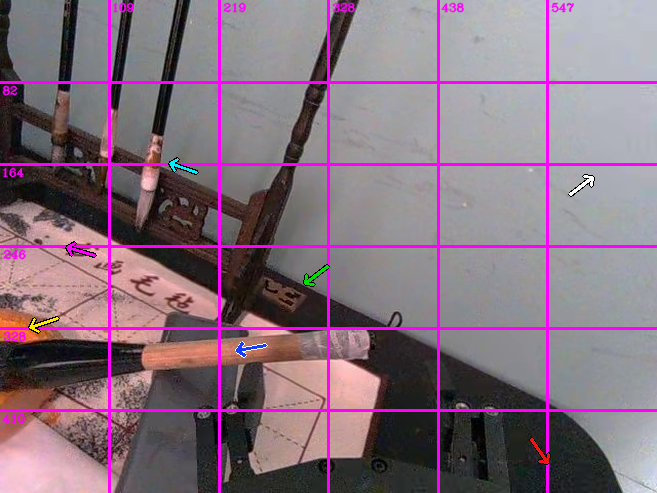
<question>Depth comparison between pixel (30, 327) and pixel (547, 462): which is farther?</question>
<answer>Pixel (547, 462)</answer>
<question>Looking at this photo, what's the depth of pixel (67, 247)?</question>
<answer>36.0 cm</answer>
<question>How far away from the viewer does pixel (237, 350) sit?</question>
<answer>19.8 cm</answer>
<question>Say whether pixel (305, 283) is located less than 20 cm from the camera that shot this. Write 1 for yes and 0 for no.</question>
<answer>0</answer>
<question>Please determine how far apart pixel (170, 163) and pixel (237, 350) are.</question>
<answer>32.1 cm</answer>
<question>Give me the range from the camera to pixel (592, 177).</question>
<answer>34.4 cm</answer>
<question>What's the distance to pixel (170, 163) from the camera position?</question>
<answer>45.3 cm</answer>
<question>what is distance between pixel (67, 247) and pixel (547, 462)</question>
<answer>46.1 cm</answer>
